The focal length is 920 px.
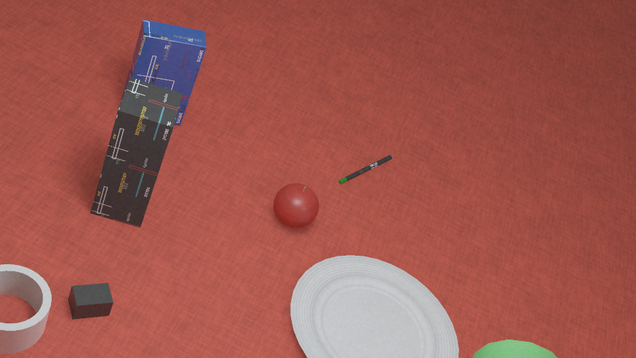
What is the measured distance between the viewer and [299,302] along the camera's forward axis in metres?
1.28

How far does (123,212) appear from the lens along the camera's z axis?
1.27 metres

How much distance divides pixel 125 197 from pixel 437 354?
1.592 feet

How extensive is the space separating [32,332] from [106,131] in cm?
40.5

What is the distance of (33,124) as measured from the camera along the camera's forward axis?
4.437ft

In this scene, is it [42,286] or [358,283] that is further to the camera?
[358,283]

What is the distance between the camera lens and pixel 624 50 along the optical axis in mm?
2167

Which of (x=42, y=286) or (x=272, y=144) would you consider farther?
(x=272, y=144)

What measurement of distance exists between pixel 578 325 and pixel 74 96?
867mm

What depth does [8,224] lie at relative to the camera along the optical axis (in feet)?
3.98

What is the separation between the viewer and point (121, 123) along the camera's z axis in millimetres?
1160

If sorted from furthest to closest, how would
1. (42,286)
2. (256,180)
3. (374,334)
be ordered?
(256,180) > (374,334) > (42,286)

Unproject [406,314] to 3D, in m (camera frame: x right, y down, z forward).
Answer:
(0.129, 0.197, 1.343)

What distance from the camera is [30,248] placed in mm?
1199

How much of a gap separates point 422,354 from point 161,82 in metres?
0.55

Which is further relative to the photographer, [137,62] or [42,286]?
[137,62]

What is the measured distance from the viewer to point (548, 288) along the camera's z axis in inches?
58.88

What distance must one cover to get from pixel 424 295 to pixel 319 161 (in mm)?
294

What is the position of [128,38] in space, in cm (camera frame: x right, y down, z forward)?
(-32.1, -23.9, 156.6)

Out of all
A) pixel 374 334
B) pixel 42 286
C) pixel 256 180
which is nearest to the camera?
pixel 42 286

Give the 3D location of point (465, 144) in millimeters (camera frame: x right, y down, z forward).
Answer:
(269, -63, 1689)

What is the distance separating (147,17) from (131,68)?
0.863 ft

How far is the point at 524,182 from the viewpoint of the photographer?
1672mm
